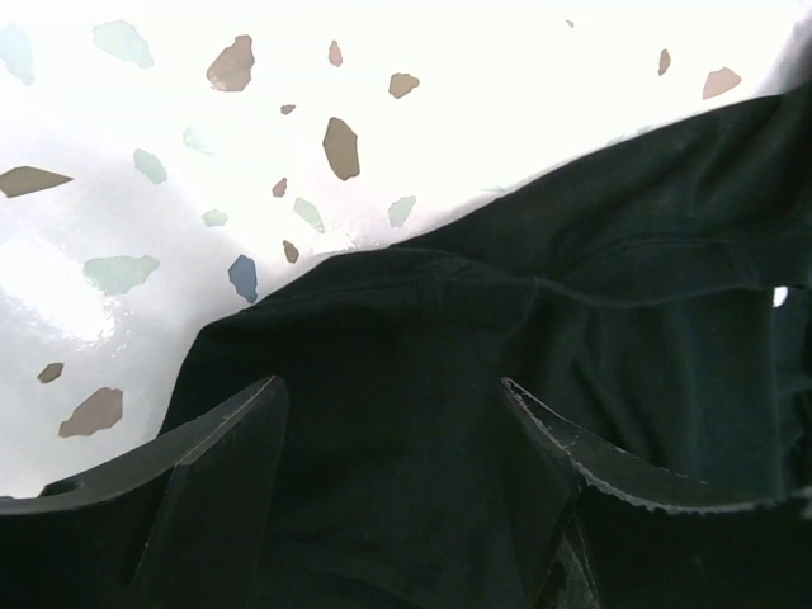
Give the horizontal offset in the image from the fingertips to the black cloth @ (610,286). right 8.8 cm
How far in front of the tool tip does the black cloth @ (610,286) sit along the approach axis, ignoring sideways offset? 5.9 cm
